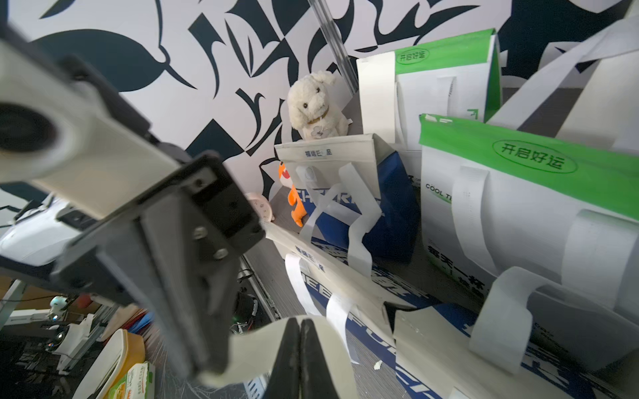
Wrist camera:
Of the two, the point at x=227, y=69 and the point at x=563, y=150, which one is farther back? the point at x=227, y=69
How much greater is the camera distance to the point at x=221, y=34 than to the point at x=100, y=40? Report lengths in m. 0.118 m
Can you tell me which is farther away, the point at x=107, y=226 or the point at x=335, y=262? the point at x=335, y=262
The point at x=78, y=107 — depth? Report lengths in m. 0.085 m
